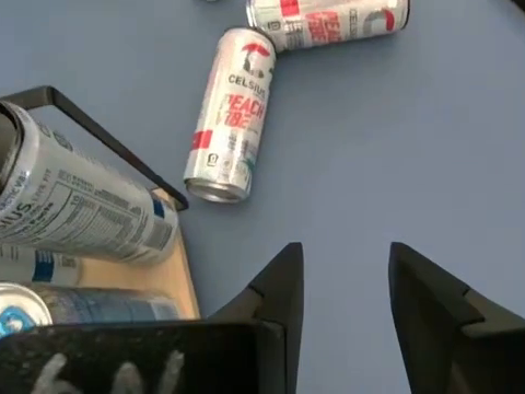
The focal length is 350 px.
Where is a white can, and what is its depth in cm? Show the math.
Location: (305, 23)
Edges: (251, 25), (405, 25)
Size in pixels = 405 - 251 = 154 px
Real size: about 15.4 cm
Depth = focal length * real size / size in pixels = 350 * 15.4 / 154 = 35.0 cm
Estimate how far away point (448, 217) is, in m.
0.32
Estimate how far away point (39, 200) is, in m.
0.14
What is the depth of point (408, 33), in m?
0.38
